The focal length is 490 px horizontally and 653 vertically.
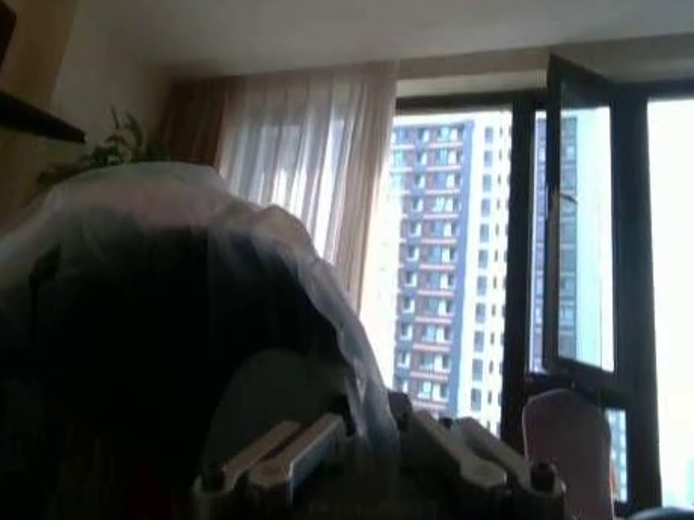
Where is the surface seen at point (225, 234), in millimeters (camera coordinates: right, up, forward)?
(-61, 10, 242)

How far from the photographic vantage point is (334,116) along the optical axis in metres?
3.217

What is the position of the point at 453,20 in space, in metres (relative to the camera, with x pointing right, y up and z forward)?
(0.575, 0.977, 2.653)

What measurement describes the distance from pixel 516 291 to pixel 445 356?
0.480 m

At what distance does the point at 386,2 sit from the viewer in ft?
8.579

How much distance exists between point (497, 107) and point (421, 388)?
4.603 ft

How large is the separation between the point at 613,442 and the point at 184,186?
2680 millimetres

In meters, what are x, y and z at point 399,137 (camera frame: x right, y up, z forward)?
(0.346, 0.616, 3.290)

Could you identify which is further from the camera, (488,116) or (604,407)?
(488,116)

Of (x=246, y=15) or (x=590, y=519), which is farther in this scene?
(x=246, y=15)

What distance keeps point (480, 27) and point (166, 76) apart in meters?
2.184

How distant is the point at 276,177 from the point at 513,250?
1529 mm

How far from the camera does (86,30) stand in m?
2.834

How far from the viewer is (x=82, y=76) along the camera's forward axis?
2809mm

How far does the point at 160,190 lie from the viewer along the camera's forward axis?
24.6cm

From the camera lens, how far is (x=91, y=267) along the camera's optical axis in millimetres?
219

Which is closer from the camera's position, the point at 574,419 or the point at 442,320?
the point at 574,419

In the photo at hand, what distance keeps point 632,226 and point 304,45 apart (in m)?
2.030

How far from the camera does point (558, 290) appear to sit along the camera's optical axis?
8.017ft

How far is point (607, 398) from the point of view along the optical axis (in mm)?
2490

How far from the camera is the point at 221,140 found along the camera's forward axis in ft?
11.031
